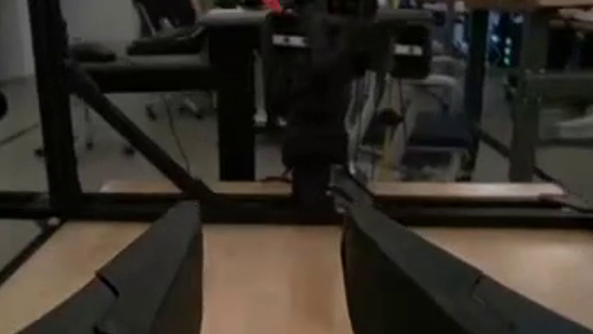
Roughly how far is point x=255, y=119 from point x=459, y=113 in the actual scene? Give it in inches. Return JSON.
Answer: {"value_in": 65.1}
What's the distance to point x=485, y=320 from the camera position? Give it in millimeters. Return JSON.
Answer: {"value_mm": 67}
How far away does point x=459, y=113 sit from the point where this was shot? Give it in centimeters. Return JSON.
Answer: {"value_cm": 259.3}
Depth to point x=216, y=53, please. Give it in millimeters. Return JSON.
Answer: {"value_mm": 1083}
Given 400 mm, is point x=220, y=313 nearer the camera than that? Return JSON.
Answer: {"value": false}
